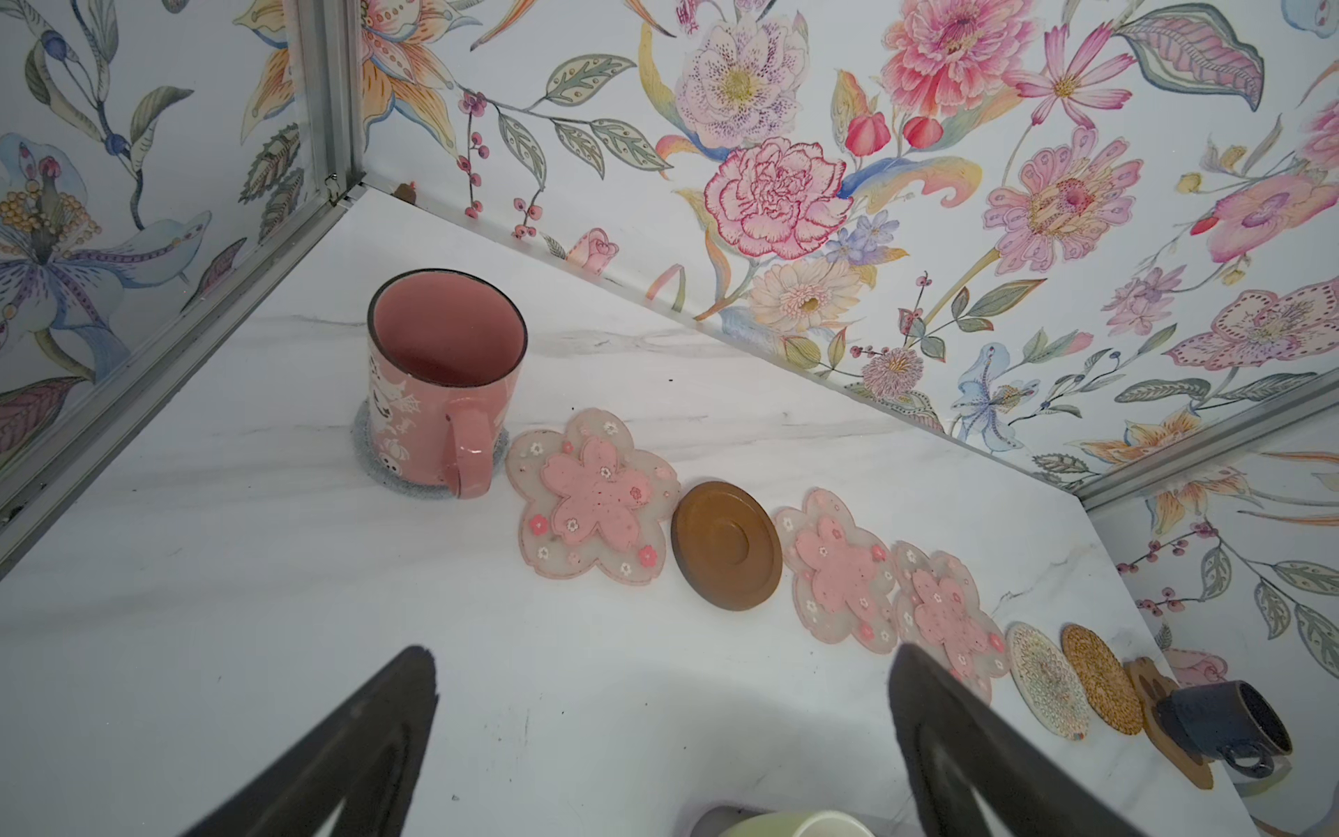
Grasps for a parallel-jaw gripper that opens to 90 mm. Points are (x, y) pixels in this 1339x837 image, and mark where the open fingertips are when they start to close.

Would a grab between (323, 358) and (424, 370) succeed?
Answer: Yes

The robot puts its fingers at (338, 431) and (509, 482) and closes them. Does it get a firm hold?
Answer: No

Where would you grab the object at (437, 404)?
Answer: [[354, 368], [511, 417]]

